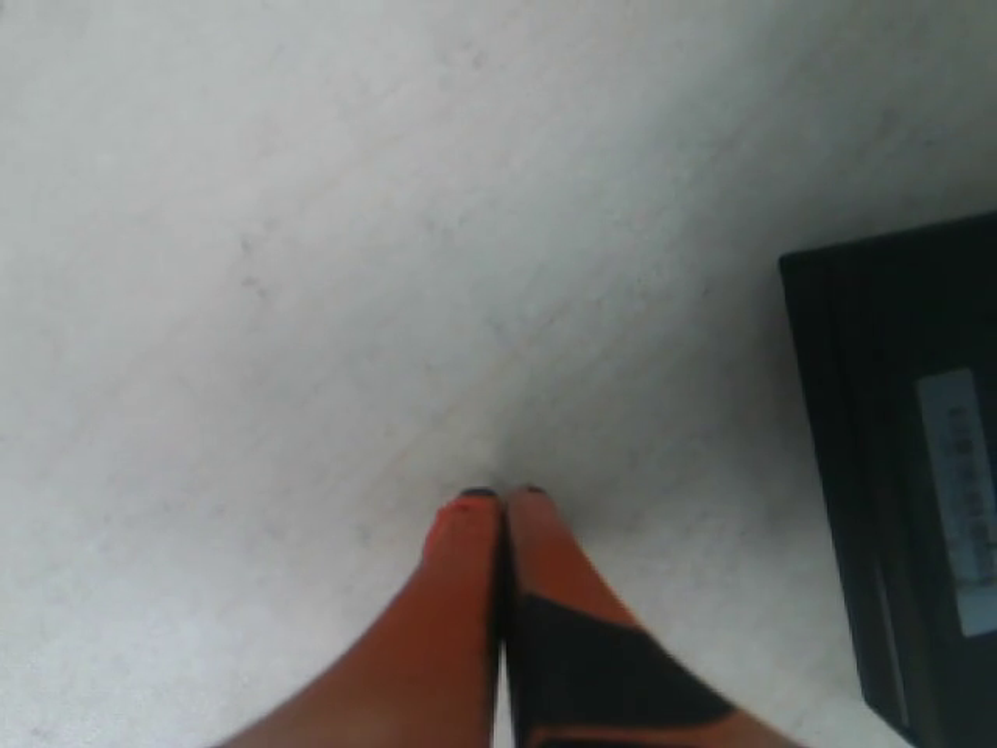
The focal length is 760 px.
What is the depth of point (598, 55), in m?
0.130
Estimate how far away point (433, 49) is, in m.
0.127
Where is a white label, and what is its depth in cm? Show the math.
Pixel: (951, 405)
Opposite edges: (944, 374), (990, 631)
Apparent span = √((990 - 944)² + (631 - 374)²) = 261 px
Physical span ≈ 3.9 cm
Distance from the camera = focal length × physical span / apparent span = 760 × 3.9 / 261 = 11.4 cm
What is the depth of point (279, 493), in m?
0.127
